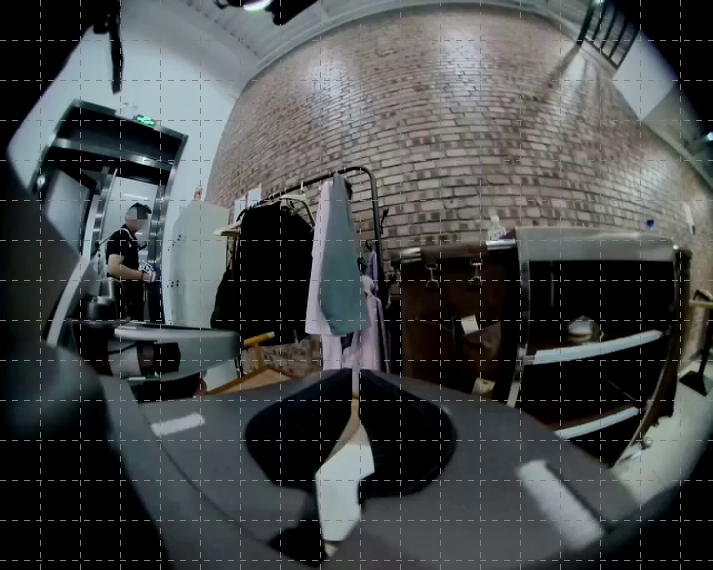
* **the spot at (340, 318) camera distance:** 44 centimeters.
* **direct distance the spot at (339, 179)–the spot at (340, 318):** 43 centimeters.
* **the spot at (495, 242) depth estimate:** 31 centimeters.
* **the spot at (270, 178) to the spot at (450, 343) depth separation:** 84 centimeters.
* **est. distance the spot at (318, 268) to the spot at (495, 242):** 46 centimeters.
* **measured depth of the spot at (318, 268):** 48 centimeters.
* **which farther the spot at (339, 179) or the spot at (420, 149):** The spot at (420, 149).
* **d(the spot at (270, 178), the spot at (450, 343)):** 164 centimeters.
